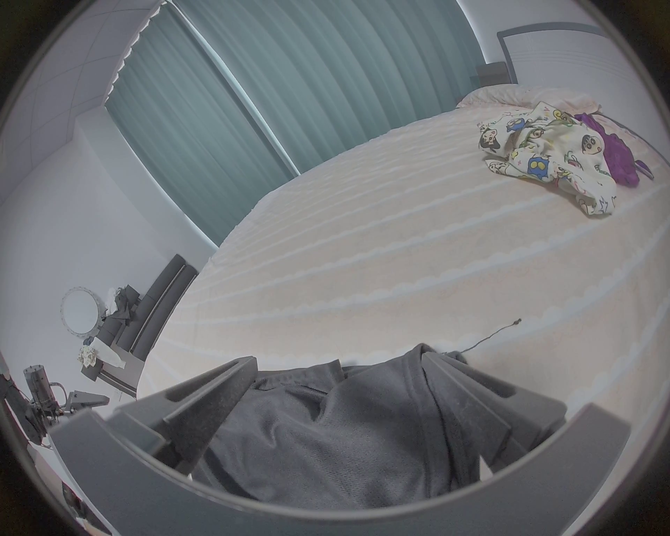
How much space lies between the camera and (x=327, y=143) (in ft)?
4.131

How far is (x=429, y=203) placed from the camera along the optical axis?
27.6cm

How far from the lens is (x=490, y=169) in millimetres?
252

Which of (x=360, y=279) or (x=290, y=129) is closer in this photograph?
(x=360, y=279)

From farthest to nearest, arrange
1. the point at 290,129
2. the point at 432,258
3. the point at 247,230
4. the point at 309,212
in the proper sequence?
1. the point at 290,129
2. the point at 247,230
3. the point at 309,212
4. the point at 432,258

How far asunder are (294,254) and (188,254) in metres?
2.213

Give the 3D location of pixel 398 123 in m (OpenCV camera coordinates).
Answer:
(0.476, -1.078, 1.083)

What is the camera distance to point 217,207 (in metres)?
1.770

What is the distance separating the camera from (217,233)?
2.054 meters

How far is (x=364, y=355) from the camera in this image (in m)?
0.169

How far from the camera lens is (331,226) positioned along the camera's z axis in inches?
15.12

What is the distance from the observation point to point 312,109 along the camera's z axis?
1071 millimetres

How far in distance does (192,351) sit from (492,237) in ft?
1.958

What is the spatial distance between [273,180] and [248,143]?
405 millimetres

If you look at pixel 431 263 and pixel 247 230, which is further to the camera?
pixel 247 230

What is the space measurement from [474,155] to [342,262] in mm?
400

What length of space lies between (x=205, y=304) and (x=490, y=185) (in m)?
0.737

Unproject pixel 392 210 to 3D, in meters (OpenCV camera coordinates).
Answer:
(0.106, -0.106, 0.316)

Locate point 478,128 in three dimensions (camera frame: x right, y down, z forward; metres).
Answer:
(0.468, -0.455, 0.394)

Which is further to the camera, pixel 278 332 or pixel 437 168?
pixel 437 168

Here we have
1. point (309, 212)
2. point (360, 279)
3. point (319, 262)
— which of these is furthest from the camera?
point (309, 212)

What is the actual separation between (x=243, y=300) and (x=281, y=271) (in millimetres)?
109

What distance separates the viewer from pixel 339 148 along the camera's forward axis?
1283 millimetres
